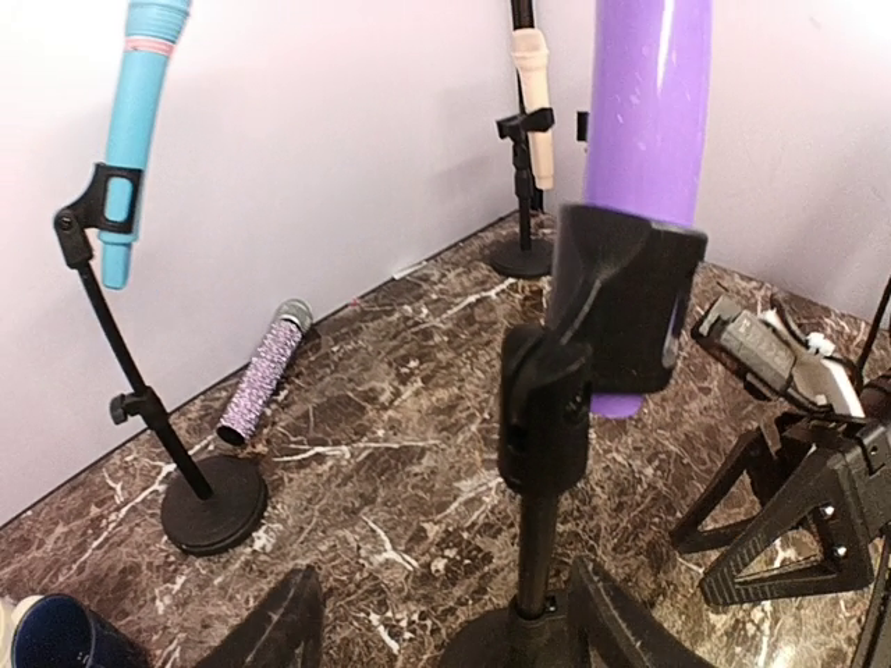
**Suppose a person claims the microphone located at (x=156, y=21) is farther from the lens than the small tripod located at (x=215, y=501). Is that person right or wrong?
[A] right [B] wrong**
B

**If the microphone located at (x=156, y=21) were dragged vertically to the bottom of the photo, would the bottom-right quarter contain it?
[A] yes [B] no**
B

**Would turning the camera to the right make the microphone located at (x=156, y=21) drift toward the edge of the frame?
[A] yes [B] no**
A

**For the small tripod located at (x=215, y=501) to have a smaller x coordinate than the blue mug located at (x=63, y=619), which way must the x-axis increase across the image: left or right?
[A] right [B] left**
B

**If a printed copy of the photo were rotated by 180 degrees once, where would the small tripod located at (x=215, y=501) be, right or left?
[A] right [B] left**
A

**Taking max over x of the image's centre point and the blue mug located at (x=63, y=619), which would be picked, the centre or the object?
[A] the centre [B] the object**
A

